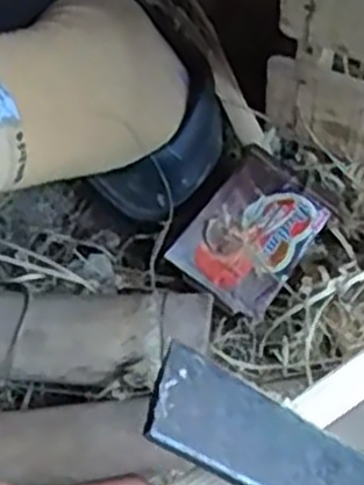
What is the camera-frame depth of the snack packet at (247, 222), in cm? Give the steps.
Opposite edges: (296, 177), (206, 290)
Physical span across the view ≈ 8.7 cm
Apparent span = √((296 - 206)² + (290 - 177)²) = 144 px
Focal length ≈ 880 px
Distance = focal length × physical span / apparent span = 880 × 8.7 / 144 = 53.2 cm
